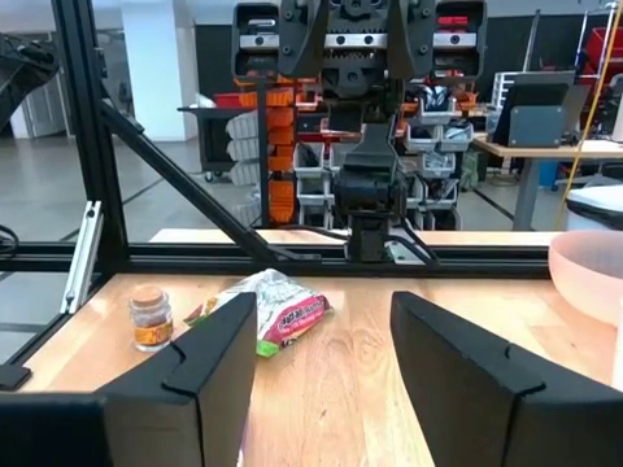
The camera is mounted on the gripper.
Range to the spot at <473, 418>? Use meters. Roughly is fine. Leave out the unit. 0.07
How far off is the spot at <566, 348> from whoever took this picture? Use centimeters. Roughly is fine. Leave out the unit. 43
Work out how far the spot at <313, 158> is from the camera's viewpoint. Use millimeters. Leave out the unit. 2389
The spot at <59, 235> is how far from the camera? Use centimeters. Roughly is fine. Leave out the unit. 270
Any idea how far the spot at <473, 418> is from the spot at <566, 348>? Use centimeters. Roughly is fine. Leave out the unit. 43
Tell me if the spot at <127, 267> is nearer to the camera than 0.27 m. no
